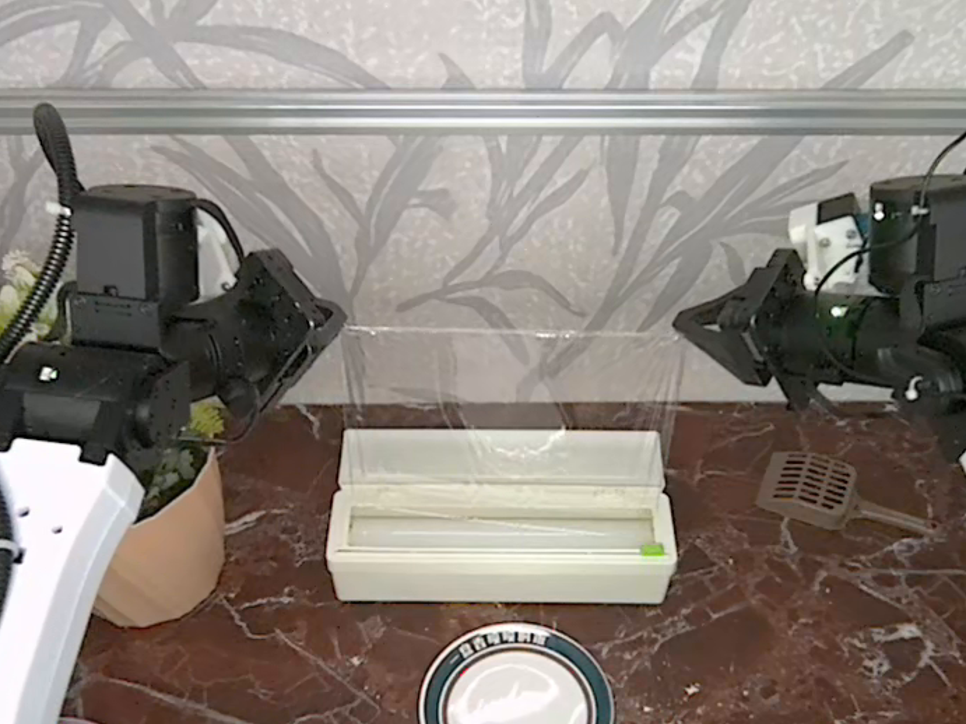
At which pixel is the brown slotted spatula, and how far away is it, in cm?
(815, 488), 112.8 cm
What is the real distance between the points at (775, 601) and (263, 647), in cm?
52.5
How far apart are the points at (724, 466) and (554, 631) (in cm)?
31.2
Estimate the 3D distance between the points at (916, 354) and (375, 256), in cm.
67.4
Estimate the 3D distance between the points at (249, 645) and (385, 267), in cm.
43.0
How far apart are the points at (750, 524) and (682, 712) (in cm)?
25.0
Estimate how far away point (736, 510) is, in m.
1.14
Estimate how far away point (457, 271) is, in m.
1.13
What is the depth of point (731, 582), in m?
1.08
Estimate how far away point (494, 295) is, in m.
1.15
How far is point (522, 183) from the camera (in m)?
1.05
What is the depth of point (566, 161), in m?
1.03
